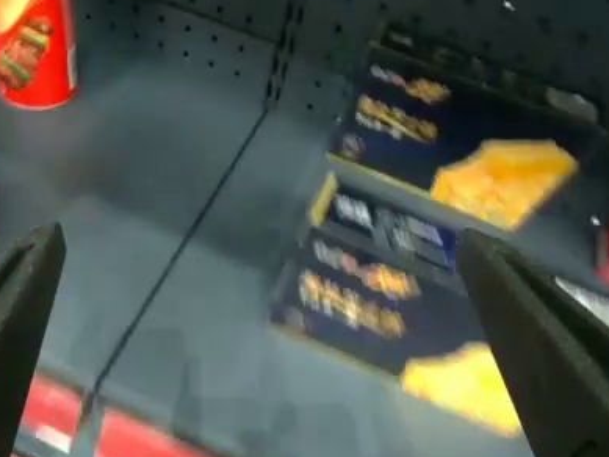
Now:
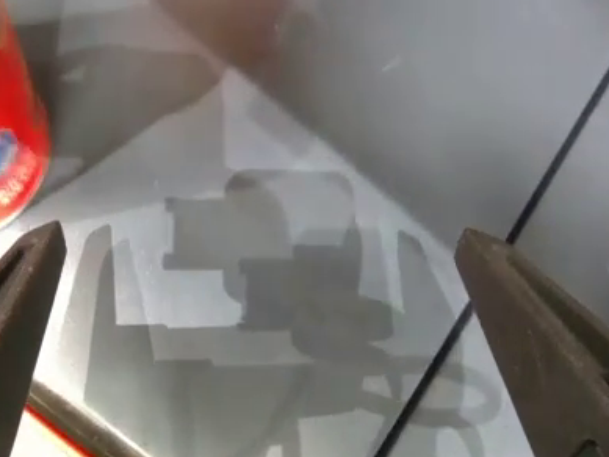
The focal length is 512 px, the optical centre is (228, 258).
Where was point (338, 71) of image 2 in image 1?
[101, 157]
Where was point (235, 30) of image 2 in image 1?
[43, 150]
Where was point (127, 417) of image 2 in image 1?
out of view
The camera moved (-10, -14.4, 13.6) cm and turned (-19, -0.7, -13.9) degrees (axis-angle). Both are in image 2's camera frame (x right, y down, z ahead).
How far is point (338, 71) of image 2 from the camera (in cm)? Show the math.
Match in image 1: (101, 157)
Lens distortion: small
With the camera's turn undone = (101, 157) rotated by (19, 0.7, 13.9) degrees = (144, -70)
Shift in x = 144 − 338 = -194 px
Pixels from centre = 144 − 228 = -84 px
Depth = (focal length × move right − pixels from centre × move ahead) ÷ shift = (512 × (-10) − (-84) × 13.6) ÷ (-194) = (-5120 − (-1142.4)) ÷ (-194) = -3977.6 ÷ (-194) = 20.5 cm
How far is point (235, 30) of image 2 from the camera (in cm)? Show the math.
Match in image 1: (43, 150)
Lens distortion: small
With the camera's turn undone = (43, 150) rotated by (19, 0.7, 13.9) degrees = (80, -96)
Shift in x = 80 − 235 = -155 px
Pixels from centre = 80 − 228 = -148 px
Depth = (focal length × move right − pixels from centre × move ahead) ÷ shift = (512 × (-10) − (-148) × 13.6) ÷ (-155) = (-5120 − (-2012.8)) ÷ (-155) = -3107.2 ÷ (-155) = 20.0 cm
